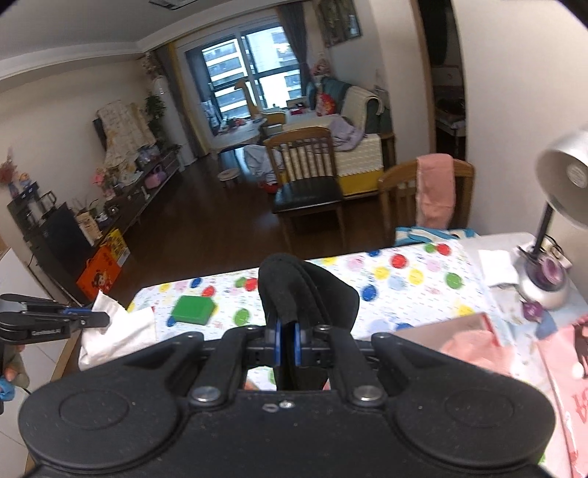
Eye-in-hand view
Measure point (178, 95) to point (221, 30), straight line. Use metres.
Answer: Roughly 1.370 metres.
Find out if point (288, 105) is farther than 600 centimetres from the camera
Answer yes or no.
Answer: No
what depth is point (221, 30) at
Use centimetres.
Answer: It's about 335.5 centimetres away.
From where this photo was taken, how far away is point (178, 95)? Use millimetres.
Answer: 3884 millimetres, roughly.
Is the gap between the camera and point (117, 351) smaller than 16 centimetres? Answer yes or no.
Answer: No
